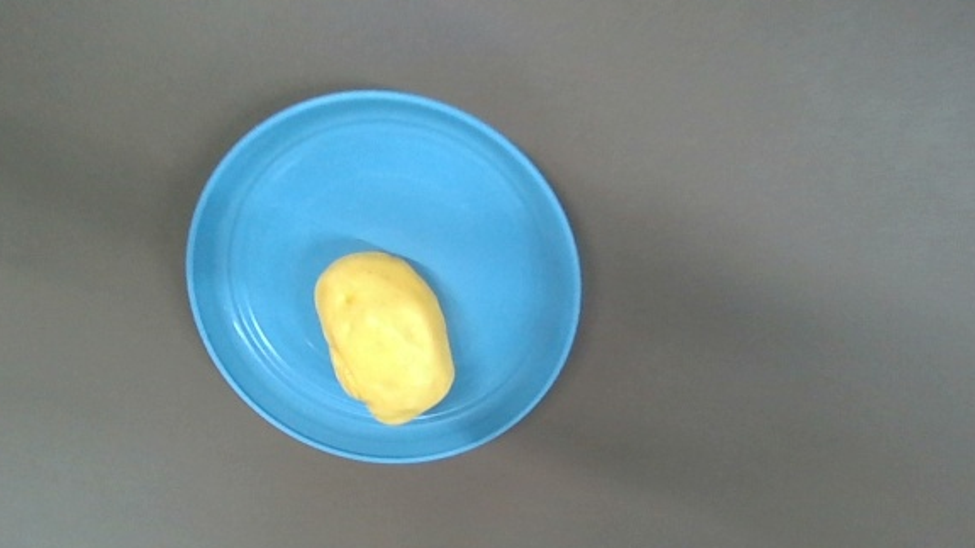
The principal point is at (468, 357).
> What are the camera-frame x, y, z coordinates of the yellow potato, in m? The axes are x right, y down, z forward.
[-0.040, -0.015, 0.310]
